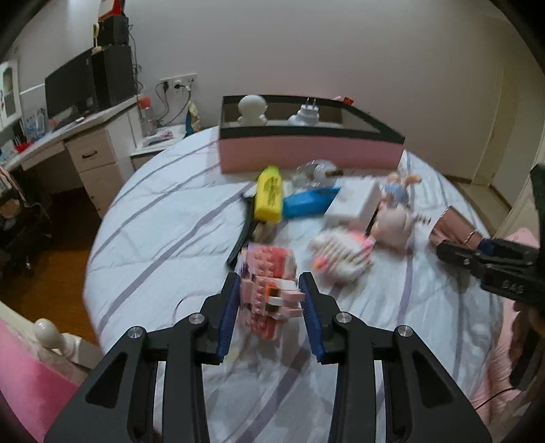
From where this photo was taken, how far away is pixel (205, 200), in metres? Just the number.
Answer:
0.209
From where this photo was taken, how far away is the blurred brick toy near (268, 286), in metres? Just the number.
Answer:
0.104
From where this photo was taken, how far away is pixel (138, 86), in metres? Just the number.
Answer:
0.946
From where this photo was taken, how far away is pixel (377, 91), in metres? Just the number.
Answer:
1.183
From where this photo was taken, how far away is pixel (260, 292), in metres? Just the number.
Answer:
0.104
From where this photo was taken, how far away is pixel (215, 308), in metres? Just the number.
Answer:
0.083
